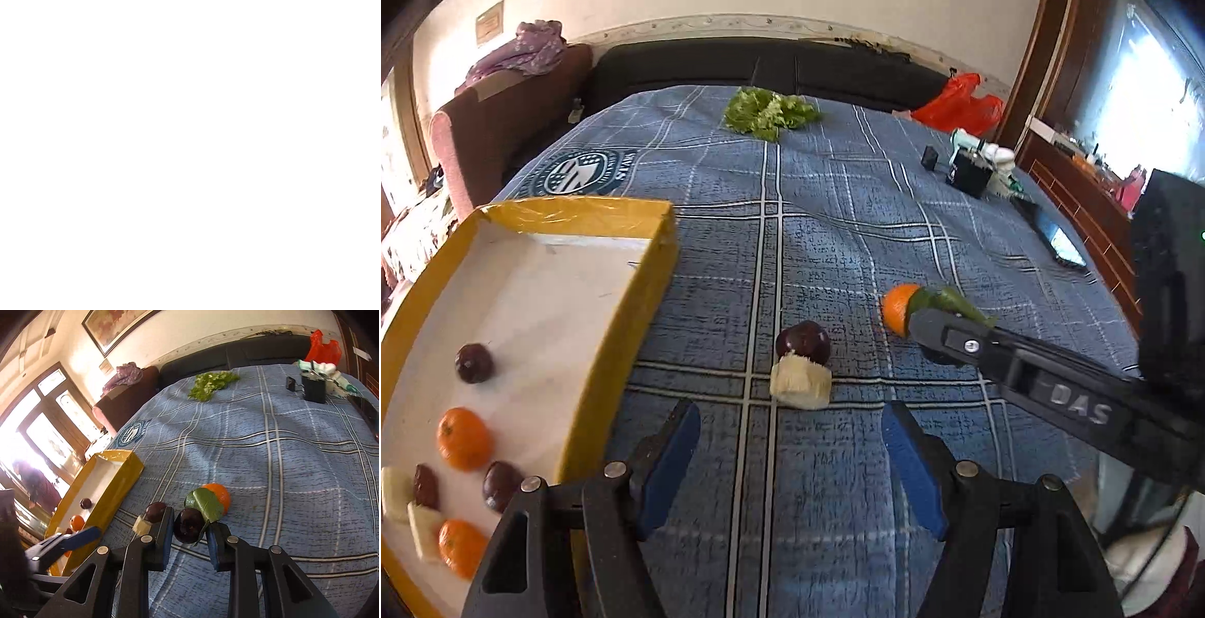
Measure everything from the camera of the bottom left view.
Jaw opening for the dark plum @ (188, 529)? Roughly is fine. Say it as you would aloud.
Two centimetres
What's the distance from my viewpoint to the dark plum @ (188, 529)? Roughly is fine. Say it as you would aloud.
Ten centimetres
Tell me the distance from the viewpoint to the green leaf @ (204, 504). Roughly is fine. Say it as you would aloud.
Eleven centimetres
